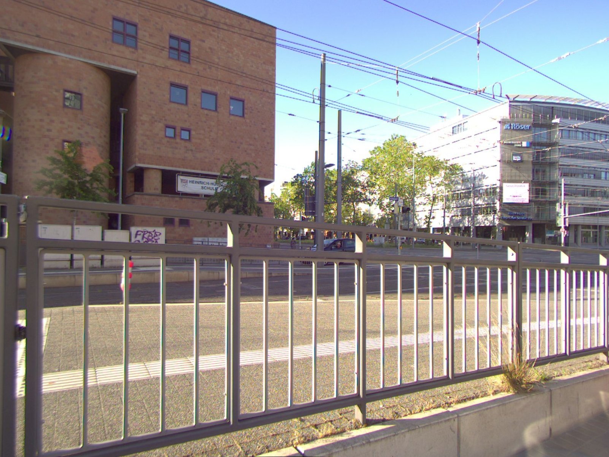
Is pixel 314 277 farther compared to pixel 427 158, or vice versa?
pixel 427 158

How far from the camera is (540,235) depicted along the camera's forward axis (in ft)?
230

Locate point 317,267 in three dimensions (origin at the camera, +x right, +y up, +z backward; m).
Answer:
(0.50, -1.54, -15.32)

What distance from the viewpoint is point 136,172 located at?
31816 millimetres

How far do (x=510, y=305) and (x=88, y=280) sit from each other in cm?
979

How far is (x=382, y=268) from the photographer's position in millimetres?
15829

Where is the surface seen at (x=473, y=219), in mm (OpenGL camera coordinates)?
(32080, 1594, -72732)

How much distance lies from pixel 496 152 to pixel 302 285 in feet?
225

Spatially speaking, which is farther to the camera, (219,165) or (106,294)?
(219,165)

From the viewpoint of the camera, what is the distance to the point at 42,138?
2416 cm

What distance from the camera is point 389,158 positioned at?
6547 cm

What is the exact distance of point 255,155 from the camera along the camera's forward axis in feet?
110

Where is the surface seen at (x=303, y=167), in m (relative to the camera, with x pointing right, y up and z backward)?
(-0.17, 10.88, -70.04)

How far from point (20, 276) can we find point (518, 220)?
7428cm

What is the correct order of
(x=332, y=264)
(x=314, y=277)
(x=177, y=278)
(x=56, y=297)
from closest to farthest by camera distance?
1. (x=56, y=297)
2. (x=177, y=278)
3. (x=314, y=277)
4. (x=332, y=264)

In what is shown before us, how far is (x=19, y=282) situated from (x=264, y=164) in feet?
86.3

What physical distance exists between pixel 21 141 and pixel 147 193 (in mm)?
8406

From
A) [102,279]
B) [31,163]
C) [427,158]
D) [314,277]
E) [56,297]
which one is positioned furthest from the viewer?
[427,158]

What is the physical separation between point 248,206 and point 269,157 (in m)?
8.72

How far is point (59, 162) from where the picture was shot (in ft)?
65.9

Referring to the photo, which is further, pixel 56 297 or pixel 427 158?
pixel 427 158

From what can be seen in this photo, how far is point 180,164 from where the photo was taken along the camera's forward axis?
1160 inches

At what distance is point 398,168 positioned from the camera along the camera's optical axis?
222ft
